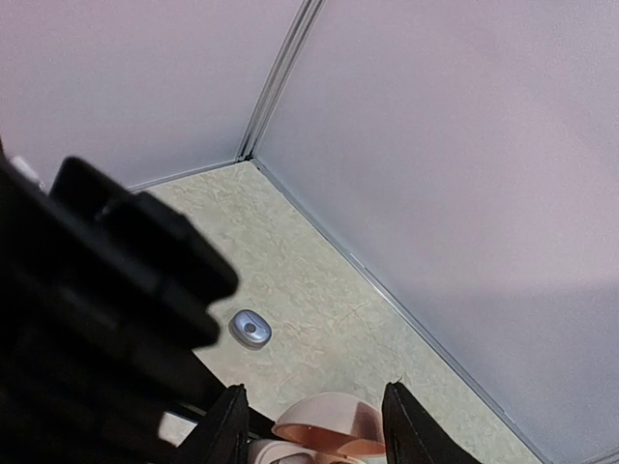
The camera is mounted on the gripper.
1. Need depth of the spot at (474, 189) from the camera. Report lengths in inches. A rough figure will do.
20
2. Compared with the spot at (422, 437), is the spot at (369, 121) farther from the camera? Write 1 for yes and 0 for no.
1
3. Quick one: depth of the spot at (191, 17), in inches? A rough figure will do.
17
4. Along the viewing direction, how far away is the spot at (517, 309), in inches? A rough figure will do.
20
